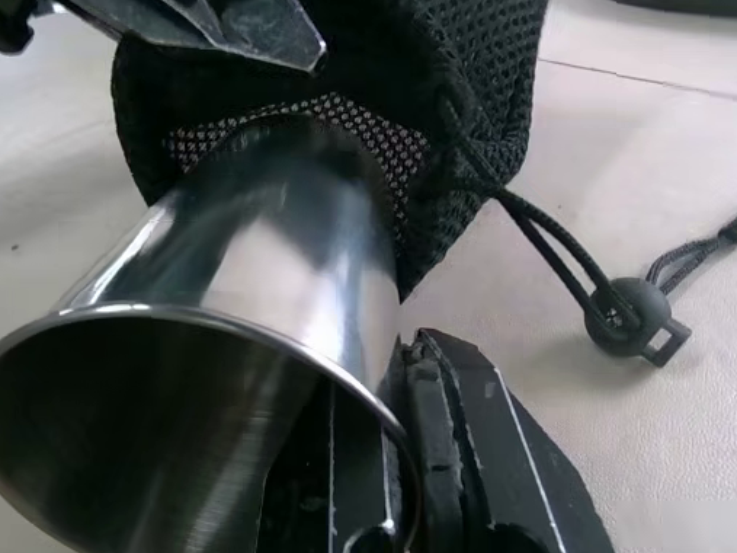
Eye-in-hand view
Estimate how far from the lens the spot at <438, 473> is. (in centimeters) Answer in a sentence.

The spot at <438, 473> sits 6.4cm from the camera.

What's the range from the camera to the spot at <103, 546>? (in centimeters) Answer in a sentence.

The spot at <103, 546> appears at a camera distance of 7.9cm.

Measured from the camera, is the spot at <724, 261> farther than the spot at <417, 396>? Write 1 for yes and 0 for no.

1

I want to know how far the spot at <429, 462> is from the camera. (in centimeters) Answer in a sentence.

The distance from the camera to the spot at <429, 462> is 6.5cm.

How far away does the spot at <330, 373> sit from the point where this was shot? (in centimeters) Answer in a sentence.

Looking through the camera, the spot at <330, 373> is about 6.4cm away.

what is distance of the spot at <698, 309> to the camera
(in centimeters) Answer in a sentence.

In camera coordinates, the spot at <698, 309> has a depth of 15.2cm.

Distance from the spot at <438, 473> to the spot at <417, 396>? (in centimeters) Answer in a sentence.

distance from the spot at <417, 396> to the spot at <438, 473> is roughly 1.1cm

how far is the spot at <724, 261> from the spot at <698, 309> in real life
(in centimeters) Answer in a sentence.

The straight-line distance between the spot at <698, 309> and the spot at <724, 261> is 2.6cm.

